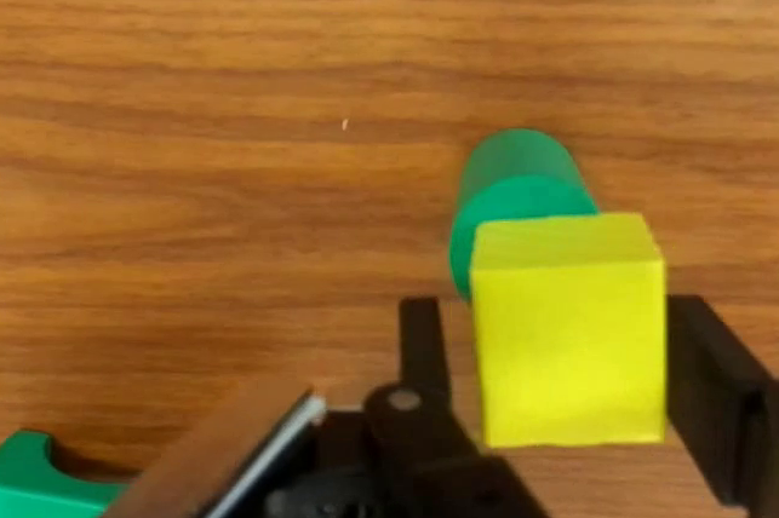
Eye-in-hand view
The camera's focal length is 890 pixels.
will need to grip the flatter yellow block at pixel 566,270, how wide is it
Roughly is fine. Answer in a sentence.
The flatter yellow block at pixel 566,270 measures 3 centimeters across.

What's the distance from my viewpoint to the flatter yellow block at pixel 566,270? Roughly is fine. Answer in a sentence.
Seen from the camera, the flatter yellow block at pixel 566,270 lies at a depth of 14 centimeters.

